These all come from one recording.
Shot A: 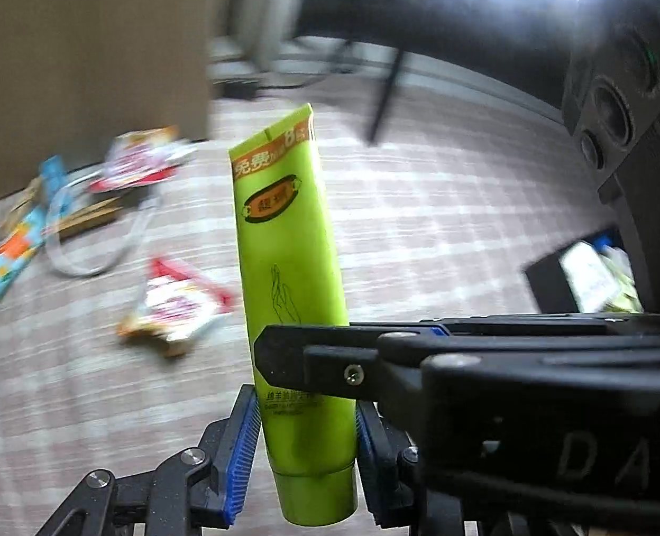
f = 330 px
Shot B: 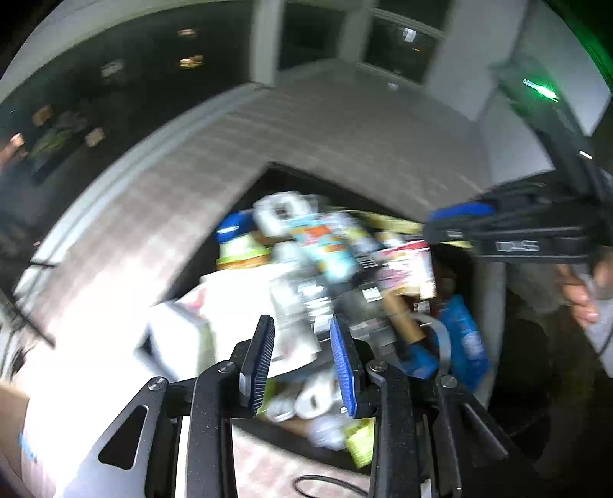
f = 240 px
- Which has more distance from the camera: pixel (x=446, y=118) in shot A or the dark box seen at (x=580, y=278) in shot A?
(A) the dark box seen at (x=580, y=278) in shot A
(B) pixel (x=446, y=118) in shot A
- (B)
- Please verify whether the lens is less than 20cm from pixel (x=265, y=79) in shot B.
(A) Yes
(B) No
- (B)
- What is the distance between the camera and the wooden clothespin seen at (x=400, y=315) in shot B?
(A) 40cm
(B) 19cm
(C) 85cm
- (B)
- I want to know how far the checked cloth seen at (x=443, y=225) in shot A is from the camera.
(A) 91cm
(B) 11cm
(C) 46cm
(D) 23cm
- (D)
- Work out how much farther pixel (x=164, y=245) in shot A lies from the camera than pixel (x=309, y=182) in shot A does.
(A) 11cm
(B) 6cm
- (B)
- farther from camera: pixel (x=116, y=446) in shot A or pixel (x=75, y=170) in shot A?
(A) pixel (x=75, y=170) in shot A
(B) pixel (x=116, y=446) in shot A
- (A)
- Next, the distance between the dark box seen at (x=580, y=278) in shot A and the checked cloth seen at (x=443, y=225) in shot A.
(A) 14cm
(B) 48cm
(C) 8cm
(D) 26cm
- (A)
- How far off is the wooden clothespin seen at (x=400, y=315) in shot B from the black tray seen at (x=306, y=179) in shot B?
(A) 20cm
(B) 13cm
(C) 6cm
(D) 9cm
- (A)
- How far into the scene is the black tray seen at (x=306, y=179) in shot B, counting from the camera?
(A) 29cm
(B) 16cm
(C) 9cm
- (A)
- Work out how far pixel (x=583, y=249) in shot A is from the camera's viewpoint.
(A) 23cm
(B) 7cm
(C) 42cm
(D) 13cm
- (A)
